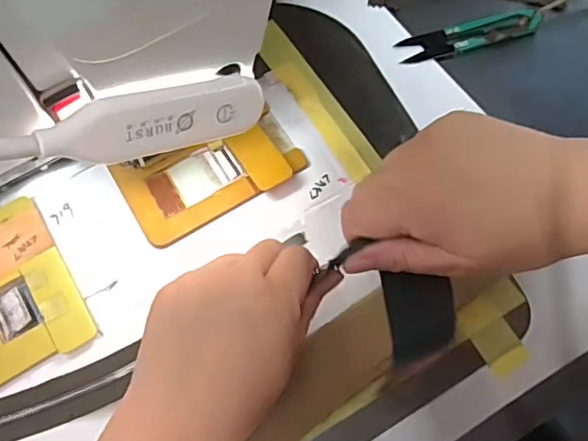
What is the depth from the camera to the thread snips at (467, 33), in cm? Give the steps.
Edges: (397, 48), (538, 11)
Real size across the line of sight ≈ 10.6 cm
Size in pixels = √((538 − 397)² + (48 − 11)²) = 146 px
Focal length ≈ 550 px
Depth = focal length × real size ÷ size in pixels = 550 × 10.6 ÷ 146 = 39.9 cm
